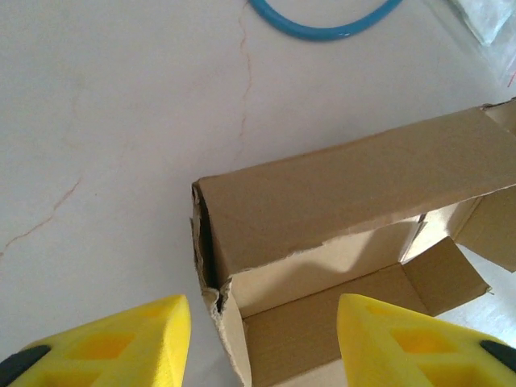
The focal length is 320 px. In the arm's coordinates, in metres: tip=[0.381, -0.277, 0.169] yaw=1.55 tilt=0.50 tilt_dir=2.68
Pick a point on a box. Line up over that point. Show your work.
Box: pixel (364, 217)
Going straight down, the gripper lands at: (218, 240)
Offset right in the picture ≈ 0.043 m
Offset up in the picture ≈ 0.026 m
Picture right, in the arm's axes = (cos(yaw), sin(yaw)) = (cos(1.55), sin(1.55)) = (0.021, 1.000)
Picture up, in the arm's axes = (-sin(yaw), cos(yaw)) = (-1.000, 0.021)
Move = offset right × picture right + offset up × picture up = 0.043 × (0.021, 1.000) + 0.026 × (-1.000, 0.021) = (-0.025, 0.044) m
New position = tip + move = (0.381, -0.277) + (-0.025, 0.044) = (0.356, -0.233) m
Length of the move = √((-0.025)² + 0.044²) = 0.051 m
Already lined up (within 0.02 m)? 0.051 ≥ 0.02, so no
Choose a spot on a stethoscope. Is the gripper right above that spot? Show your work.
Stethoscope: pixel (296, 30)
Going straight down, the gripper lands at: (218, 240)
Offset right in the picture ≈ 0.060 m
Offset up in the picture ≈ 0.158 m
Picture right, in the arm's axes = (cos(yaw), sin(yaw)) = (cos(1.55), sin(1.55)) = (0.021, 1.000)
Picture up, in the arm's axes = (-sin(yaw), cos(yaw)) = (-1.000, 0.021)
Move = offset right × picture right + offset up × picture up = 0.060 × (0.021, 1.000) + 0.158 × (-1.000, 0.021) = (-0.157, 0.063) m
New position = tip + move = (0.381, -0.277) + (-0.157, 0.063) = (0.224, -0.214) m
Length of the move = √((-0.157)² + 0.063²) = 0.169 m
Lined up (within 0.02 m)? 0.169 ≥ 0.02, so no
